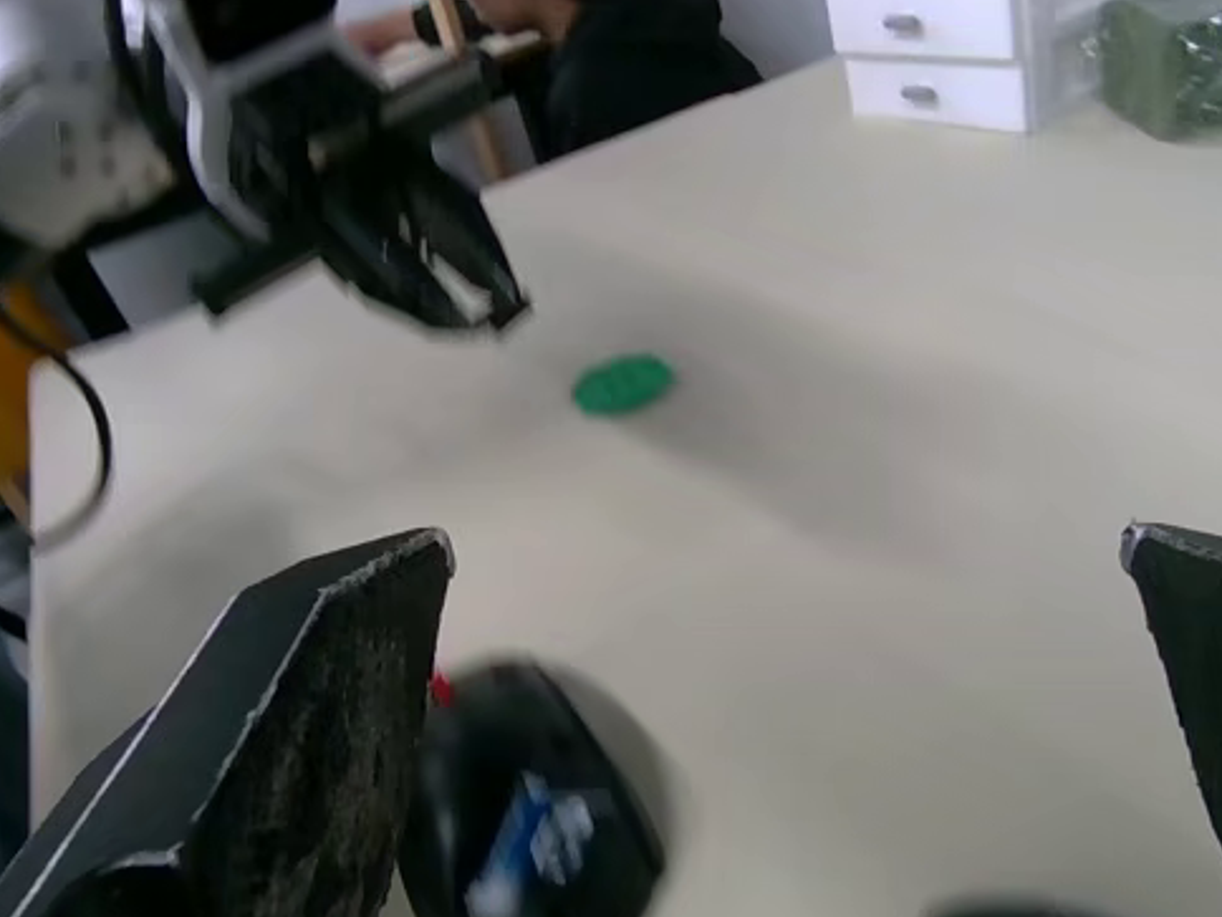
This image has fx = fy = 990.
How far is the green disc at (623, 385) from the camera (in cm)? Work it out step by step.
True size ≈ 4.8 cm
Opposite edges: (573, 398), (673, 373)
Apparent size = √((673 − 573)² + (398 − 373)²) = 103 px
Depth = focal length × true size / apparent size = 990 × 4.8 / 103 = 46.1 cm
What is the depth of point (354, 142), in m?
0.283
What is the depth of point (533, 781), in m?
0.247
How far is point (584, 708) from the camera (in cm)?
29.7
